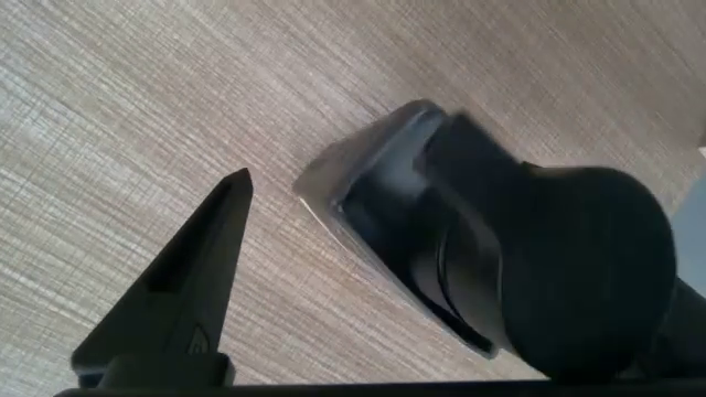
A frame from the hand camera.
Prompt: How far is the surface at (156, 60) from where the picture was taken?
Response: 15.4 centimeters

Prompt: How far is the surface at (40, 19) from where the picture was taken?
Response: 14.1 centimeters

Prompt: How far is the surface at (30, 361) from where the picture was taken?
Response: 15.4 centimeters

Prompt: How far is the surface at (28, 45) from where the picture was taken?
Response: 14.1 centimeters

